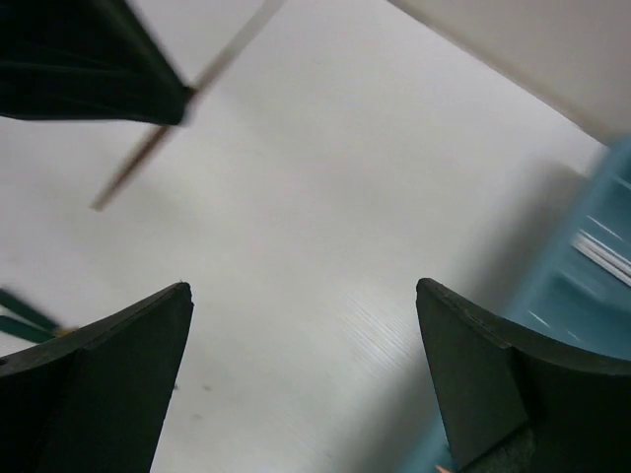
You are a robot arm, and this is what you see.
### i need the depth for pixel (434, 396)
Approximately 0.368 m.

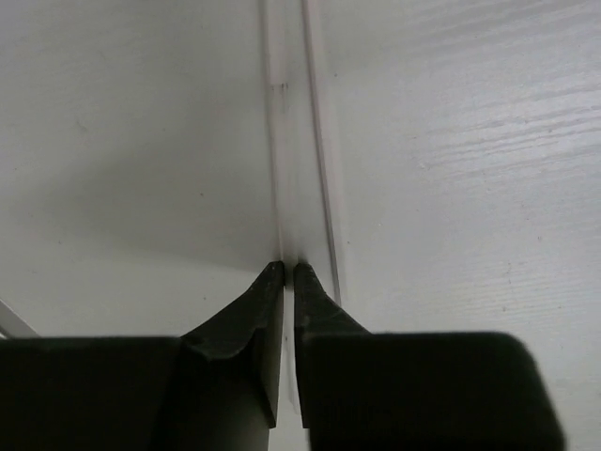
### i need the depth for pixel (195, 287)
Approximately 0.163 m.

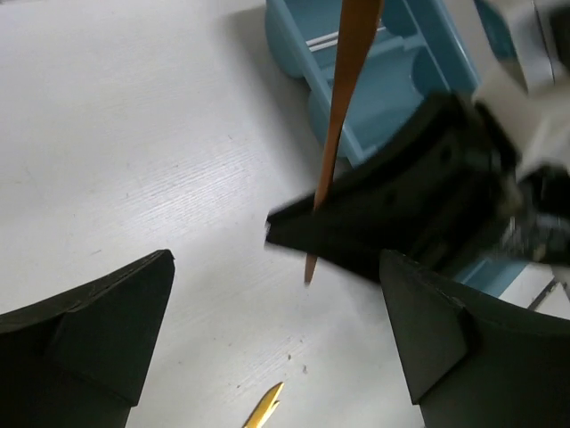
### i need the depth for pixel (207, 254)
Approximately 0.407 m.

